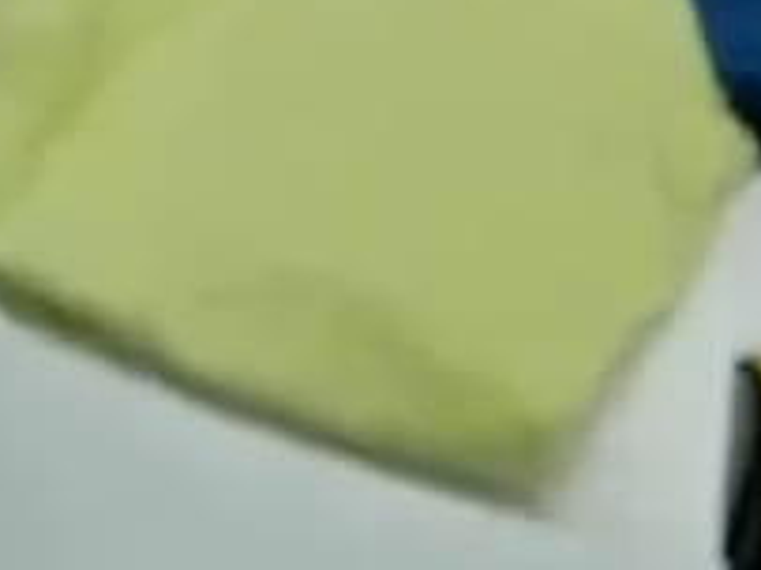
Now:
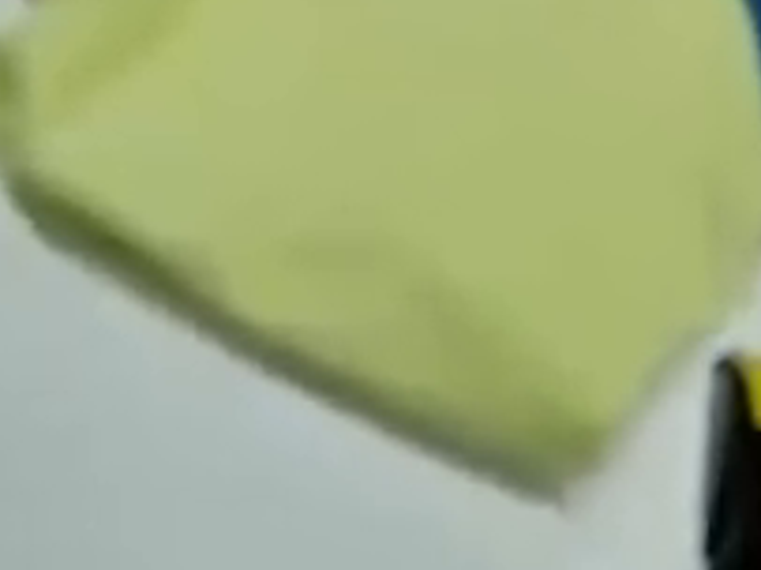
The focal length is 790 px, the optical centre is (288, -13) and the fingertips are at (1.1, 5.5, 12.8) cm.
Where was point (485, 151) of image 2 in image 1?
[418, 162]
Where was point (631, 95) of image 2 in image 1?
[563, 76]
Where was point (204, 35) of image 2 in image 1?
[136, 94]
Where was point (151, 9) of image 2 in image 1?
[81, 79]
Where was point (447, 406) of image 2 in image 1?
[409, 426]
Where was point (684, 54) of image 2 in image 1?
[612, 23]
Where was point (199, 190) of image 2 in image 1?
[147, 249]
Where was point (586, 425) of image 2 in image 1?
[554, 422]
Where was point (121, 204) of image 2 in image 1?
[73, 274]
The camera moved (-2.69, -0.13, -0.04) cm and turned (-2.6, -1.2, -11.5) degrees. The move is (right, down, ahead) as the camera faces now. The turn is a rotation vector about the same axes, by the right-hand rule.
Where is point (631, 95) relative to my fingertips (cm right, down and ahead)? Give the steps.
In image 1: (563, 76)
Lens distortion: too large to triangulate
Depth by eye ≈ 23.8 cm
Right of the camera ≈ 11.1 cm
Down from the camera ≈ 3.5 cm
From the fingertips = (right, down, depth) − fingertips = (11.1, 3.5, 23.8) − (1.1, 5.5, 12.8) = (10.0, -2.0, 11.0) cm
Between the fingers? no
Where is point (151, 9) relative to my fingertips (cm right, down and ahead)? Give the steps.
In image 1: (81, 79)
Lens distortion: too large to triangulate
Depth by eye ≈ 29.5 cm
Right of the camera = (x − centre x) × depth ÷ focal length = (151 − 288) × 29.5 ÷ 790 = -5.1 cm
Down from the camera = (y − centre y) × depth ÷ focal length = (9 − (-13)) × 29.5 ÷ 790 = 0.8 cm
From the fingertips = (right, down, depth) − fingertips = (-5.1, 0.8, 29.5) − (1.1, 5.5, 12.8) = (-6.2, -4.7, 16.7) cm
Between the fingers? no
